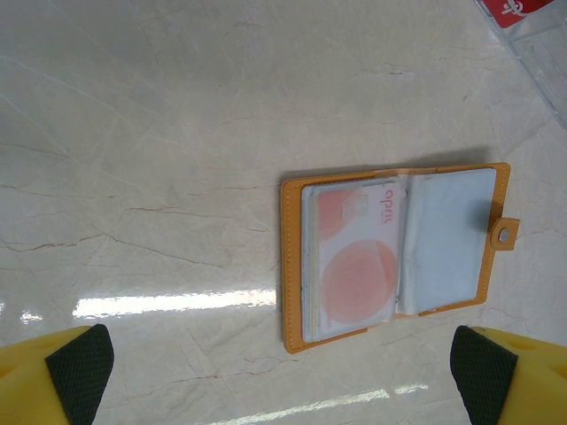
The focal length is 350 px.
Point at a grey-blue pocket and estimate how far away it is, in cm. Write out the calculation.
Pixel: (452, 240)
Endpoints: (438, 307), (453, 171)
Size in pixels = √((453 - 438)² + (307 - 171)²) = 137 px
Physical size ≈ 9.2 cm
Depth = focal length · physical size / size in pixels = 350 · 9.2 / 137 = 23.5 cm
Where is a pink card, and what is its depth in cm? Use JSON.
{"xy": [358, 266], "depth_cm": 20.3}
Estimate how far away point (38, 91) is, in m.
0.134
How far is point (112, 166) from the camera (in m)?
0.151
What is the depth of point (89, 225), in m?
0.153
